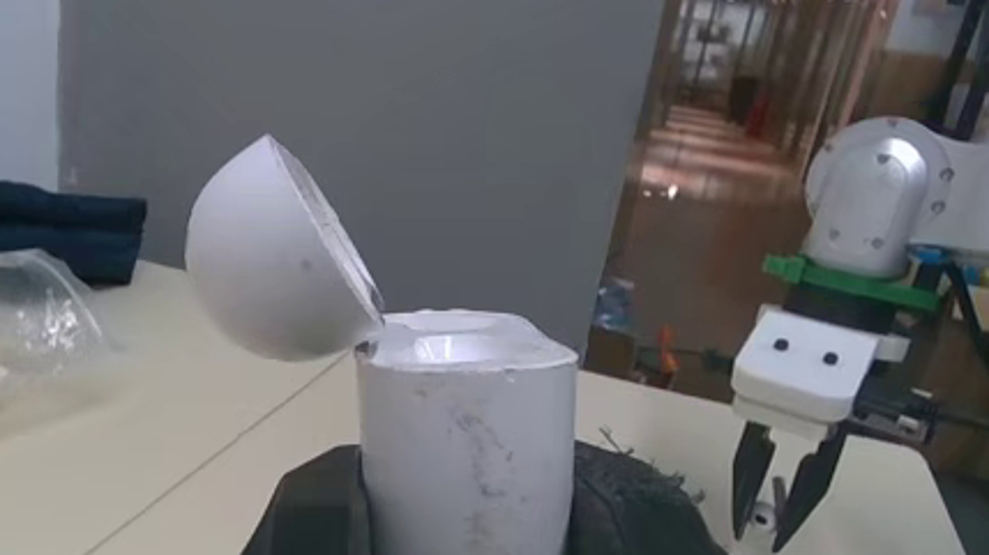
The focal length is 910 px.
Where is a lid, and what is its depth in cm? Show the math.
Pixel: (280, 275)
Opposite edges: (220, 171), (324, 356)
Span in pixels = √((324 - 220)² + (356 - 171)²) = 212 px
True span ≈ 2.1 cm
Depth = focal length · true span / span in pixels = 910 · 2.1 / 212 = 9.0 cm
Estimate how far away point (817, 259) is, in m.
0.392
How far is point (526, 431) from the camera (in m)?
0.079
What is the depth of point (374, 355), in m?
0.083
